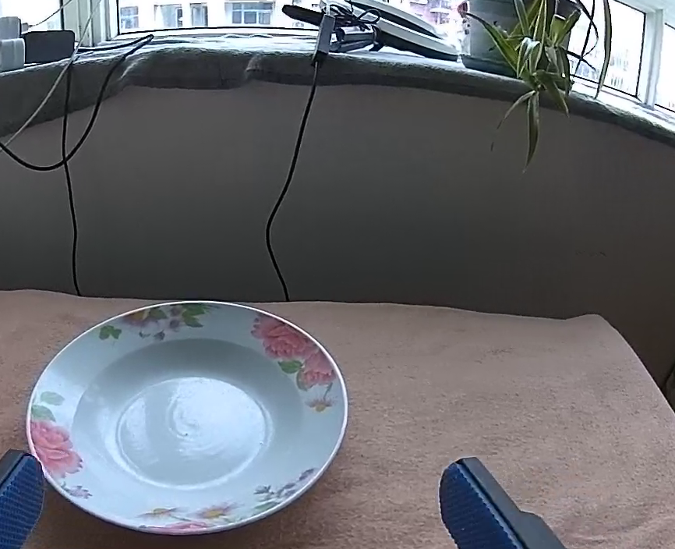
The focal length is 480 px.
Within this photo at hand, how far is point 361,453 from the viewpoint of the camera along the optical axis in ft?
0.866

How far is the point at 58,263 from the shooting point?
49.4cm

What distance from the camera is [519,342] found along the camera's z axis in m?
0.379

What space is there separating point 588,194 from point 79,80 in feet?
1.908

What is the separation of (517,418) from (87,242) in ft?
1.518

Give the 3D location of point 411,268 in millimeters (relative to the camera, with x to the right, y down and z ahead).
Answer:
(84, -7, 541)

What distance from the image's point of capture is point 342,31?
46.3 centimetres

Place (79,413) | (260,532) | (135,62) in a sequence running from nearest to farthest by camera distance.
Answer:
1. (260,532)
2. (79,413)
3. (135,62)

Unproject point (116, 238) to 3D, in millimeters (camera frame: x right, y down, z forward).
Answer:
(-241, -44, 488)

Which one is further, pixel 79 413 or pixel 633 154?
pixel 633 154

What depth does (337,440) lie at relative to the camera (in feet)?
0.753

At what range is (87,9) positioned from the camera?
0.970 m

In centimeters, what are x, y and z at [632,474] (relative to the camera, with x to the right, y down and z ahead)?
(20.8, 12.4, 26.0)

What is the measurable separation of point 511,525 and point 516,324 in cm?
34.8

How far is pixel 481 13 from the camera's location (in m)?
0.507

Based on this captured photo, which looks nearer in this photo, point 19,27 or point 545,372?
point 545,372

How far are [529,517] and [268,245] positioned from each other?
45.0 centimetres

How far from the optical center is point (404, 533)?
0.716 ft

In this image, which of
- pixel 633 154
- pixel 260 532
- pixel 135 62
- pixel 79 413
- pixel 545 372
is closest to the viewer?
pixel 260 532

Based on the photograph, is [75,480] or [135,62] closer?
[75,480]

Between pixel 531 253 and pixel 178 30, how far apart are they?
104.5cm

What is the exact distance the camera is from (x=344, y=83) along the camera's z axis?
44.5 centimetres

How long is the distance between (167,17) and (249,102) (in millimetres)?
899
